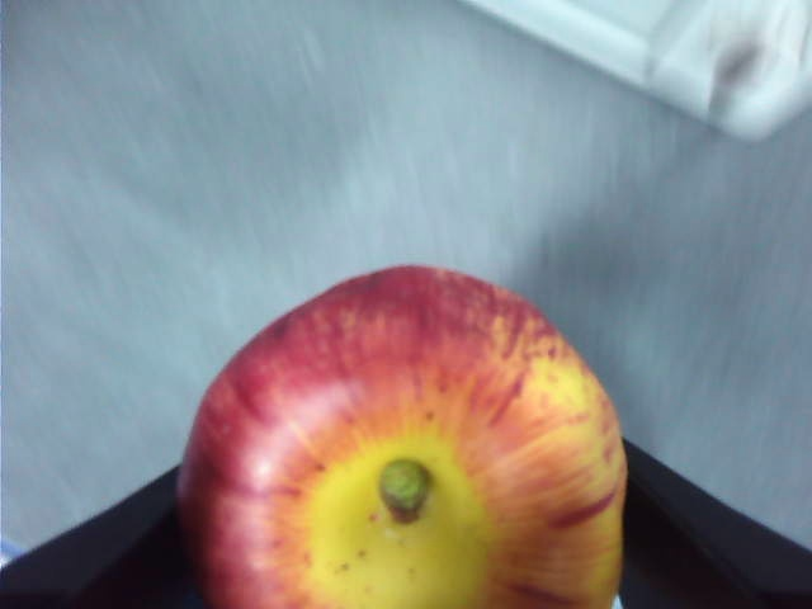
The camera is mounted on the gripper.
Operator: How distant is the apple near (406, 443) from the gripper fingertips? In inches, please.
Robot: around 2.0 inches
